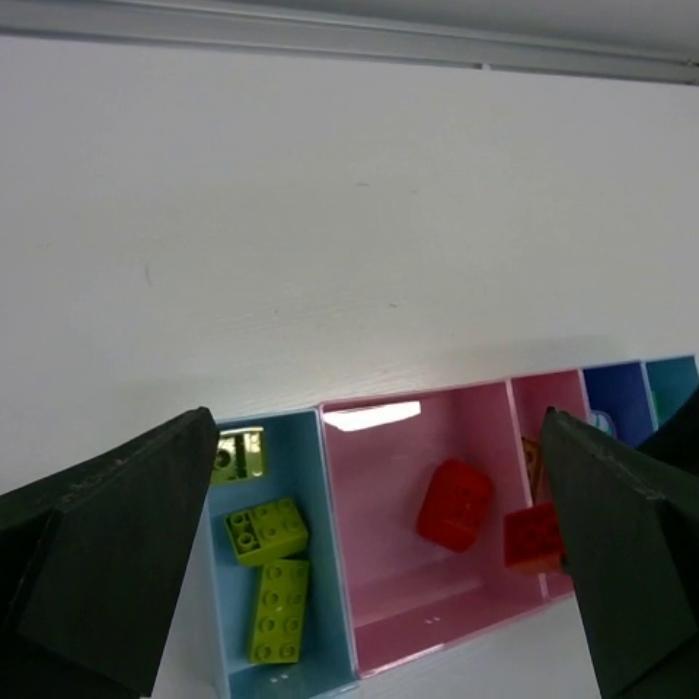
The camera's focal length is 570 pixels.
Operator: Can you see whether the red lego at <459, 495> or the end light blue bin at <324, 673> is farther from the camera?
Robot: red lego
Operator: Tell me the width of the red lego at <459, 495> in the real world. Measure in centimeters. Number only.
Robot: 4.5
